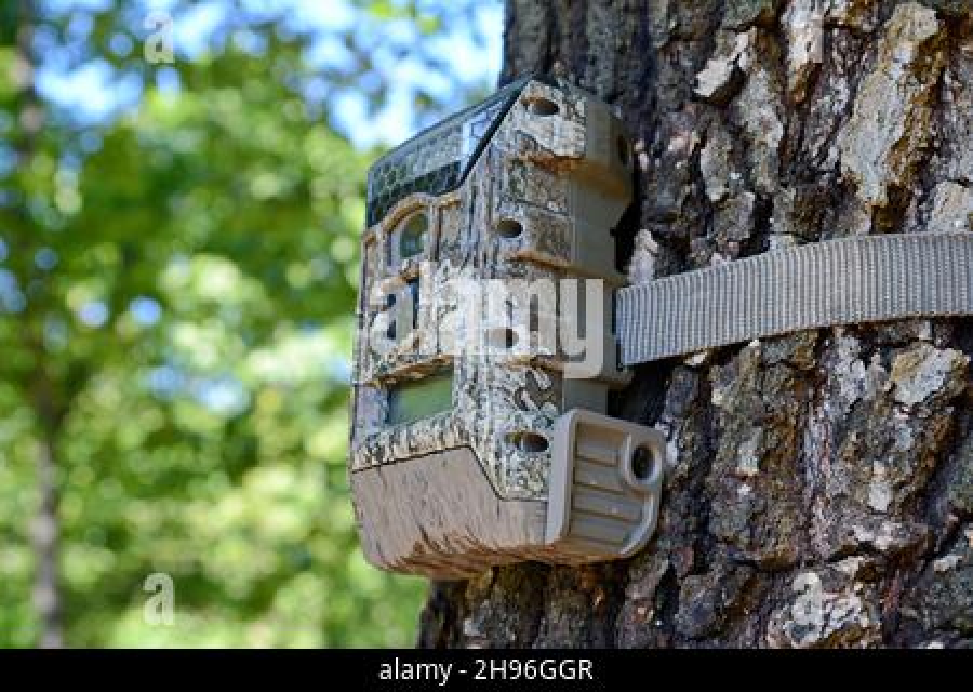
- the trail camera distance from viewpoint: 63.2 cm.
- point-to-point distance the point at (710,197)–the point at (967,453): 11.0 cm.
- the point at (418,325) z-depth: 65.0 cm.
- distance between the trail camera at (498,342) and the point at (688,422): 5.7 cm.
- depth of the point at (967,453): 59.3 cm.
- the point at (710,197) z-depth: 65.2 cm.
